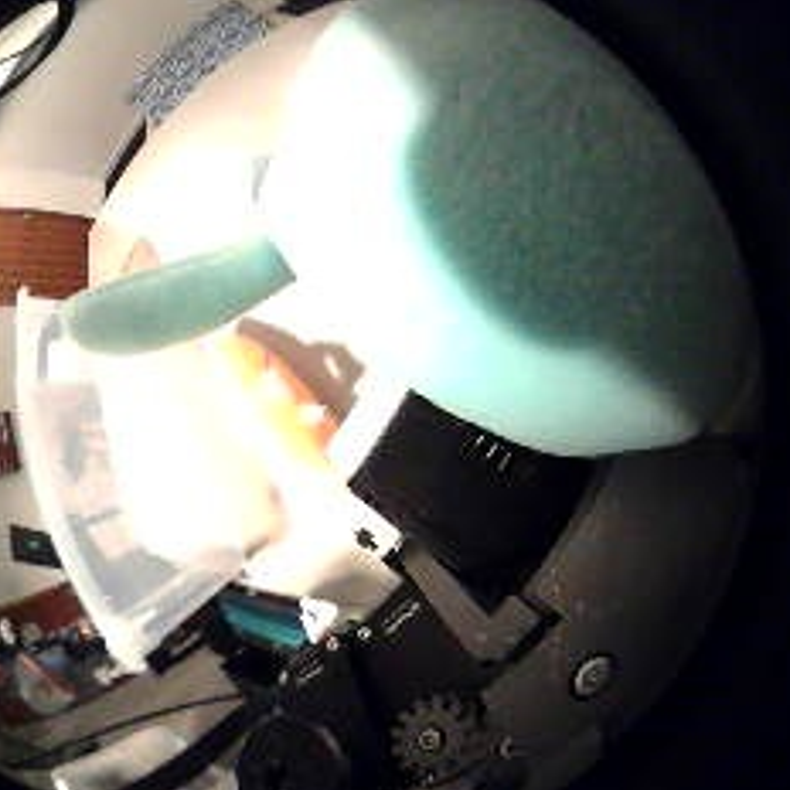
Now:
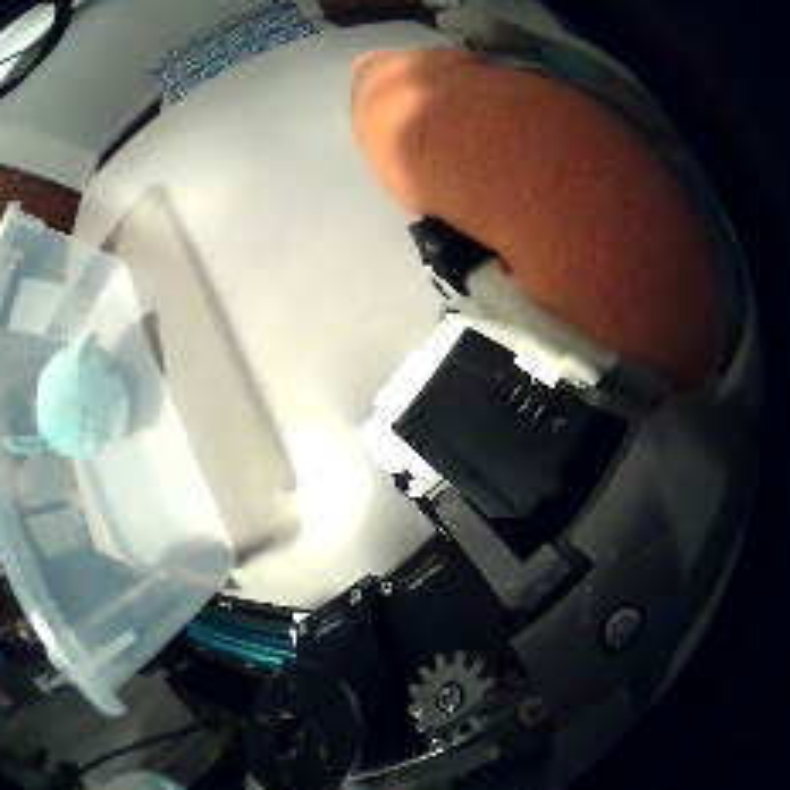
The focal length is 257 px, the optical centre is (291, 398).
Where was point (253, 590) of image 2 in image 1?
[263, 581]
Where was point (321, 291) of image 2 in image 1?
[283, 332]
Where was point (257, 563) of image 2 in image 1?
[262, 558]
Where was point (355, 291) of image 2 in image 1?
[310, 330]
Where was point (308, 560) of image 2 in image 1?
[298, 557]
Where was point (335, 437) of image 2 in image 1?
[306, 459]
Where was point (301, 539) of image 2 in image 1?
[291, 540]
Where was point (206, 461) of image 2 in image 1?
[217, 476]
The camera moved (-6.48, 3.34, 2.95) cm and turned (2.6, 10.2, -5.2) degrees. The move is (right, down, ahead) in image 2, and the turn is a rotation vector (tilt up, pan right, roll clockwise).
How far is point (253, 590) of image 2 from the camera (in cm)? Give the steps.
In image 1: (263, 581)
Lens distortion: too large to triangulate
Depth by eye ≈ 22.4 cm
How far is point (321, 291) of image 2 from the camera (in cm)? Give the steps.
In image 1: (283, 332)
Lens distortion: small
Corrected for the turn = (283, 332) rotated by (-2.6, -10.2, 5.2) degrees = (242, 341)
Shift in x = 242 − 321 = -79 px
Pixels from centre = 242 − 291 = -49 px
Depth = (focal length × move right − pixels from centre × move ahead) / shift = (257 × (-6.48) − (-49) × 2.95) / (-79) = (-1665.36 − (-144.55)) / (-79) = -1520.81 / (-79) = 19.3 cm
